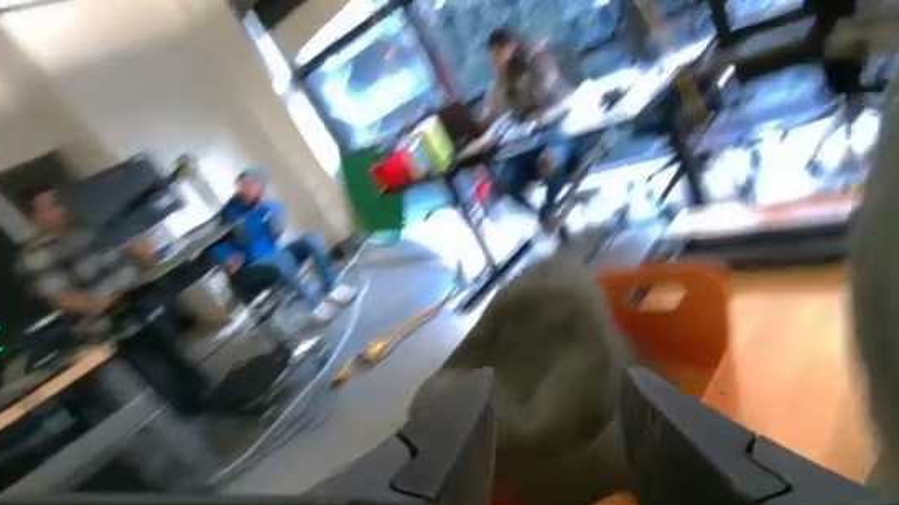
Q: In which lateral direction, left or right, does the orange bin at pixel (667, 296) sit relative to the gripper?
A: right
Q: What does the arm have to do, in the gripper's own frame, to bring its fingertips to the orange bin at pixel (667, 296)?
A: right by 13.1 cm / down by 10.9 cm / forward by 36.7 cm
